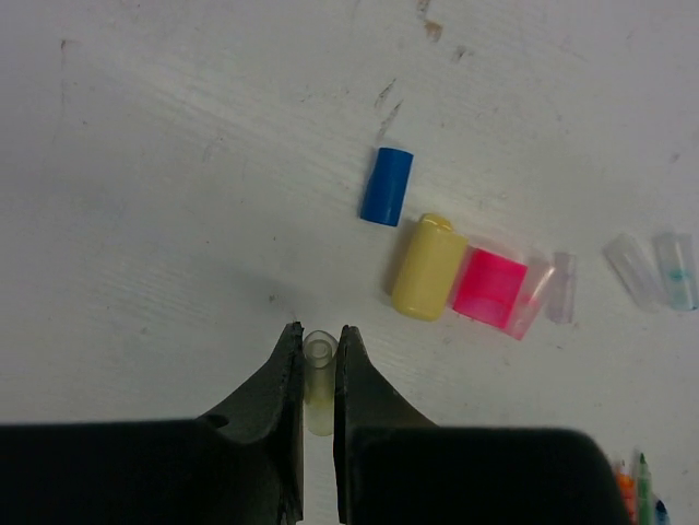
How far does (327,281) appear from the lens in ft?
0.617

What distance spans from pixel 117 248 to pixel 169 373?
0.058m

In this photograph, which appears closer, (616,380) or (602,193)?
(602,193)

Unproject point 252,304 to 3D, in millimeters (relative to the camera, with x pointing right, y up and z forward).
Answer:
(-45, -17, 185)

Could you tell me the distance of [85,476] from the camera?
31 mm

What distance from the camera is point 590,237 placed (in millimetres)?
205

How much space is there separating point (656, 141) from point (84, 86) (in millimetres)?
250

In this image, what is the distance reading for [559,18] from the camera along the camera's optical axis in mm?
182

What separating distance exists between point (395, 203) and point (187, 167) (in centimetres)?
8.5

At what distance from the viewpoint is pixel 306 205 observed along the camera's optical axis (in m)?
0.180

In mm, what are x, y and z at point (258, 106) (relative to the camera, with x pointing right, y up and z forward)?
(-39, 64, 170)

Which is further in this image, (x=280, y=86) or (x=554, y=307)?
(x=554, y=307)

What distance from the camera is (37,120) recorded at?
6.25 inches

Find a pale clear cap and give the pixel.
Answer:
(318, 383)

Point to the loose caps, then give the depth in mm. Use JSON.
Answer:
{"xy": [428, 266], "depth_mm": 178}

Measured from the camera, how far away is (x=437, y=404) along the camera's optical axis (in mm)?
209

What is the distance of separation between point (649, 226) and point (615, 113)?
0.059m

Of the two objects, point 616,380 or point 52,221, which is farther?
point 616,380

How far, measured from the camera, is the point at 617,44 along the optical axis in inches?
7.42
